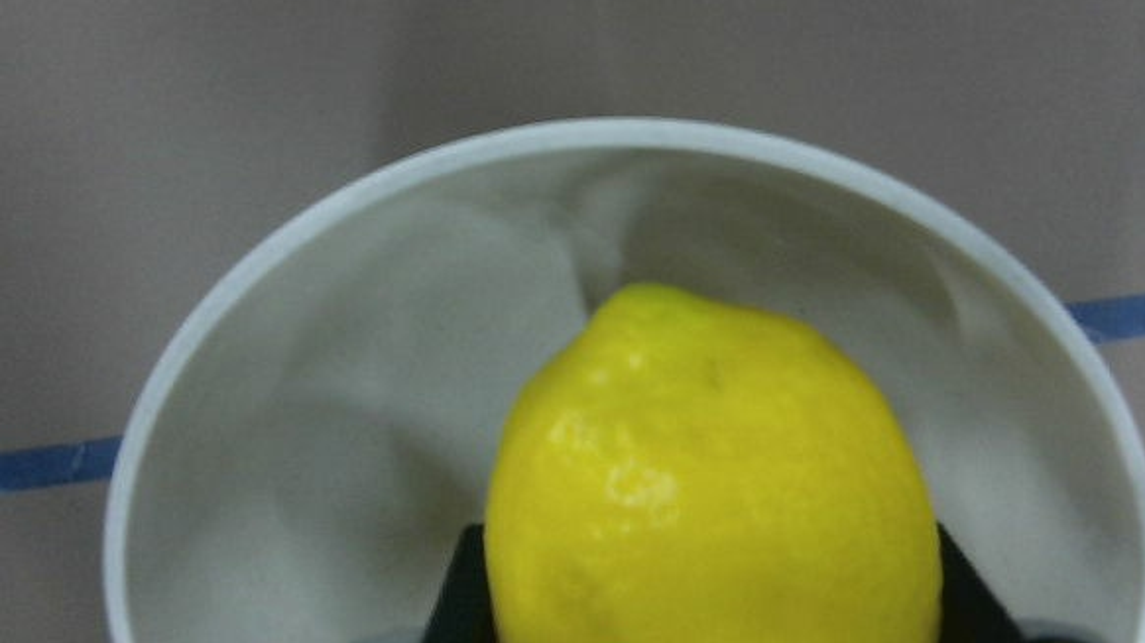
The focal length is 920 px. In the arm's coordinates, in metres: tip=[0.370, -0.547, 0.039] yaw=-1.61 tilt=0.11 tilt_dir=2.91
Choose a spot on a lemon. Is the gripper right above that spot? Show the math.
Lemon: at (715, 510)
Going straight down, the gripper lands at: (690, 450)
Offset right in the image ≈ 0.001 m
Offset up in the image ≈ 0.028 m, after correcting for the viewing angle (in raw pixels, the point is below the landing spot)
Image right, in the arm's axes = (cos(yaw), sin(yaw)) = (cos(-1.61), sin(-1.61)) = (-0.039, -0.999)
Image up, in the arm's axes = (-sin(yaw), cos(yaw)) = (0.999, -0.039)
Move = offset right × image right + offset up × image up = 0.001 × (-0.039, -0.999) + 0.028 × (0.999, -0.039) = (0.028, -0.002) m
Target = tip + move = (0.370, -0.547) + (0.028, -0.002) = (0.398, -0.549) m
Distance to move = √(0.028² + (-0.002)²) = 0.028 m
Lined up (within 0.02 m)? 0.028 ≥ 0.02, so no
